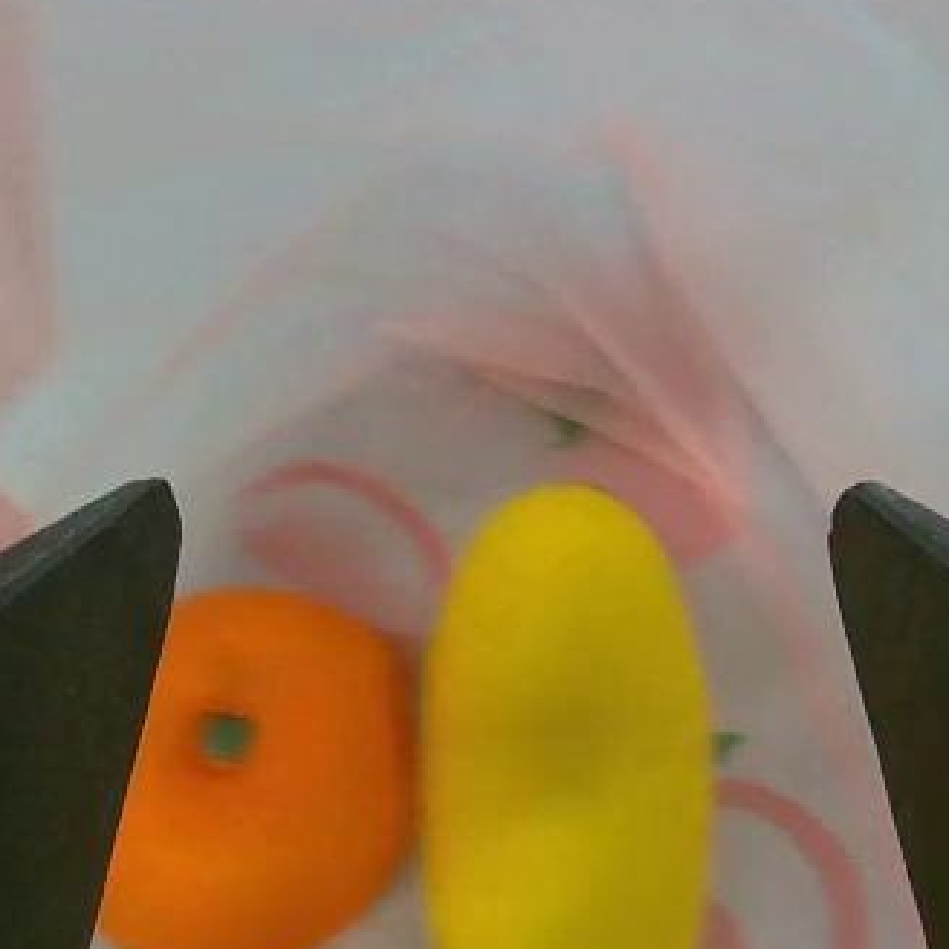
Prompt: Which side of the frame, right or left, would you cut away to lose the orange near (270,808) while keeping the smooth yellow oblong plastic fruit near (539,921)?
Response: Left

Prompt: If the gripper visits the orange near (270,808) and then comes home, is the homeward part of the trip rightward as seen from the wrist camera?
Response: Yes

